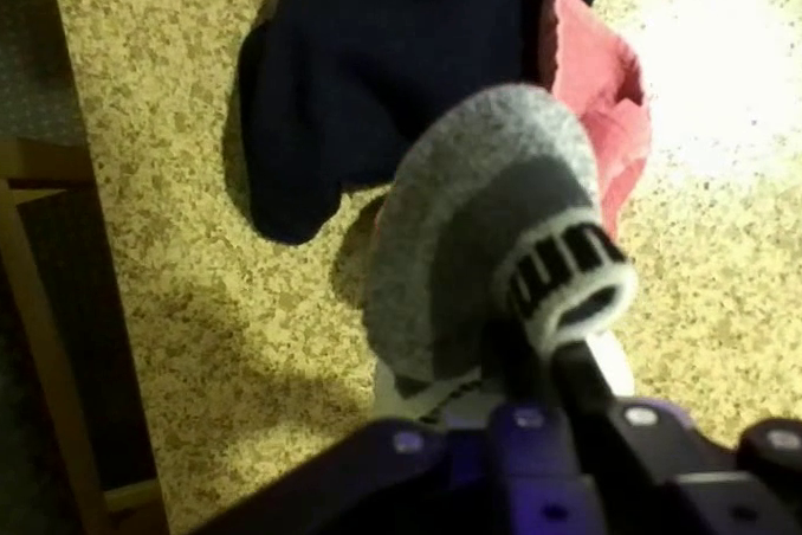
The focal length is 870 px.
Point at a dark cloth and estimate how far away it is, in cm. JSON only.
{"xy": [401, 28], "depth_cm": 39.6}
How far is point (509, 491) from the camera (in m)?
0.102
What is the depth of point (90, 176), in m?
1.043
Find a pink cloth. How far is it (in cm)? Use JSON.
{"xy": [590, 64], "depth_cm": 44.3}
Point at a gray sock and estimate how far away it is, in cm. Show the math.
Pixel: (496, 247)
Opposite edges: (369, 272), (595, 196)
Apparent span = sqrt((595 - 369)**2 + (272 - 196)**2) = 238 px
Real span ~ 4.5 cm
Distance from the camera = focal length * real span / apparent span = 870 * 4.5 / 238 = 16.4 cm
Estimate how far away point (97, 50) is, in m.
0.485
